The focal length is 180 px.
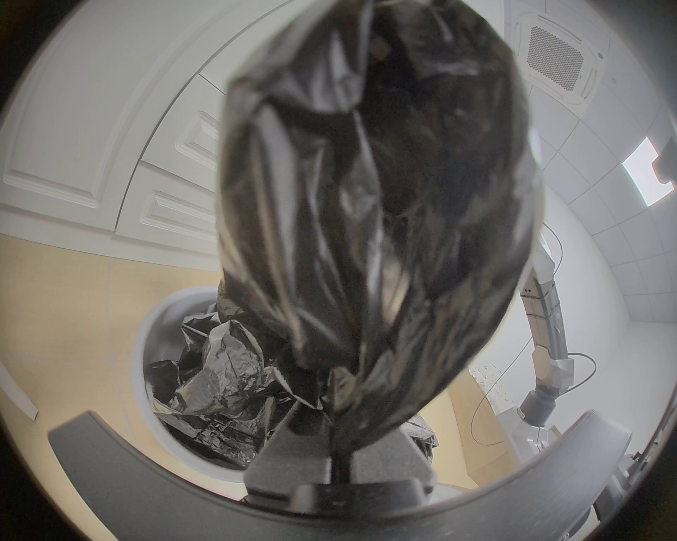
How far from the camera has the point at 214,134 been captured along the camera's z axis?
10.33 inches

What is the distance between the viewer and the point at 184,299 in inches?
6.44

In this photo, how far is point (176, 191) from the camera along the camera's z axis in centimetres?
29.4
